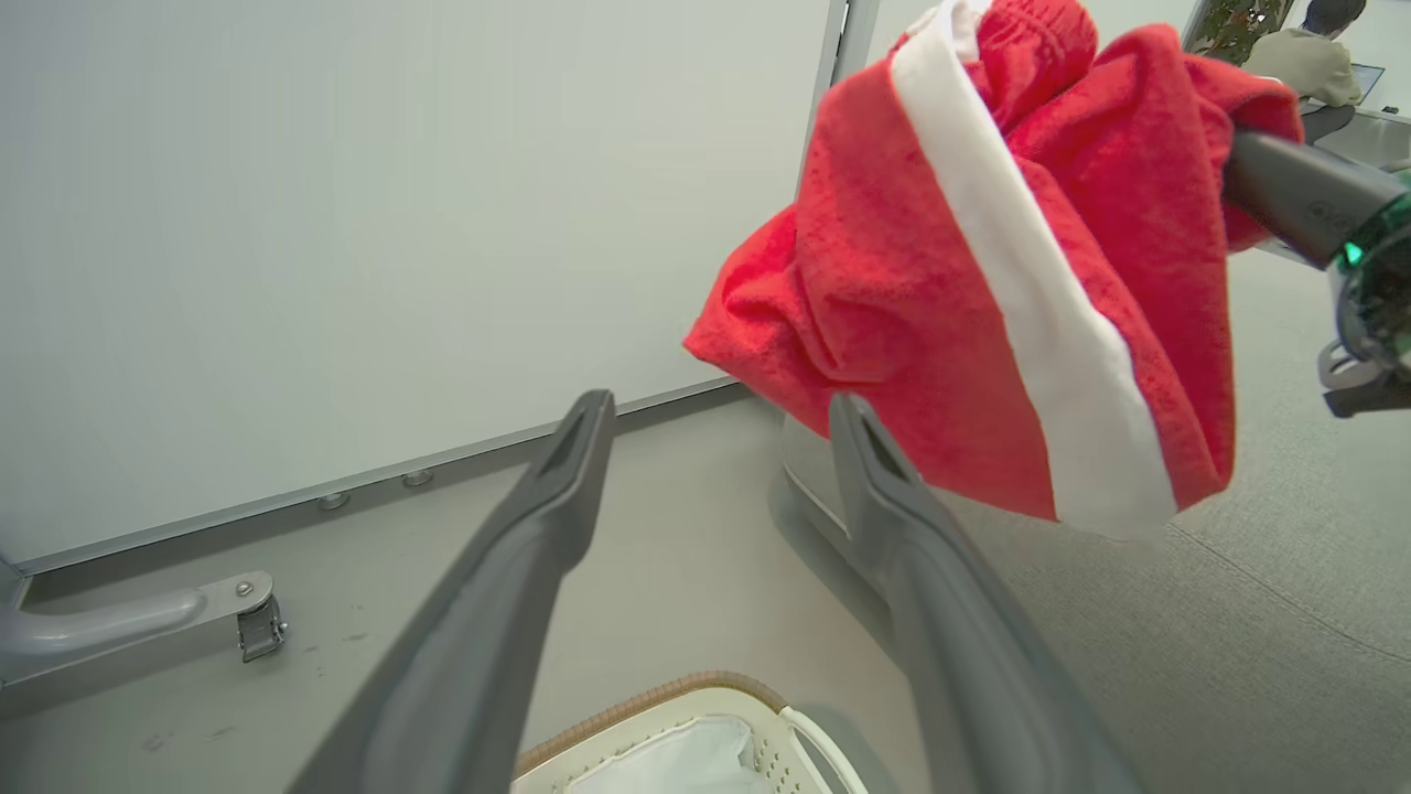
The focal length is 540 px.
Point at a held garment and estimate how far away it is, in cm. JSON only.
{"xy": [991, 275], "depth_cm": 14.0}
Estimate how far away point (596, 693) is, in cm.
54.0
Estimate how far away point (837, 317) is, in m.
0.16
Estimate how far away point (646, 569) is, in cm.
67.0
